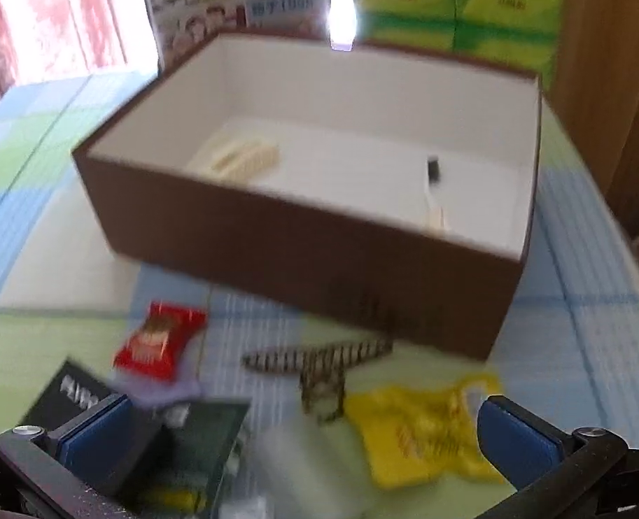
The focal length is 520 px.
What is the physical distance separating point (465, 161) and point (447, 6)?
0.214m

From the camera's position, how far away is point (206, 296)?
1.410ft

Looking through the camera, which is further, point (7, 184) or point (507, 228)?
point (7, 184)

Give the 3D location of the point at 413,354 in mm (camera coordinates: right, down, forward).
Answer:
(71, 71, 384)

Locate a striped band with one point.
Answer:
[322, 357]

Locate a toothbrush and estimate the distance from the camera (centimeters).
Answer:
(434,207), 48.2 centimeters

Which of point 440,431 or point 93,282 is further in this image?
point 93,282

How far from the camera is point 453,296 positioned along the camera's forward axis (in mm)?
331

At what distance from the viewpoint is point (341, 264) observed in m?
0.350

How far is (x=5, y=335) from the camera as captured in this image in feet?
1.339

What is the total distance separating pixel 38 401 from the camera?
0.934ft

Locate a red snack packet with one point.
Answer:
[161, 340]

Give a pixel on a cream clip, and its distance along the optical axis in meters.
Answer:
(238,158), 0.508 meters

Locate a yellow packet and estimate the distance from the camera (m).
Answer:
(413, 441), 0.310 m

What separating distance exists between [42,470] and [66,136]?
645 millimetres

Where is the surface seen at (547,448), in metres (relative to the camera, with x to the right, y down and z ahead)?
(0.046, 0.038, 0.094)

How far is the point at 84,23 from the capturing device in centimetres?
142.7

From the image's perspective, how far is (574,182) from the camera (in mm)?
508

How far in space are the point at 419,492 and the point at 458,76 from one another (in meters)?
0.370

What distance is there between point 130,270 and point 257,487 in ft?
0.794

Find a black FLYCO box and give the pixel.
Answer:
(140,434)

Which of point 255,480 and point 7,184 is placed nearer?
point 255,480

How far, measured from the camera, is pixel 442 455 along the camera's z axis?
1.017 feet
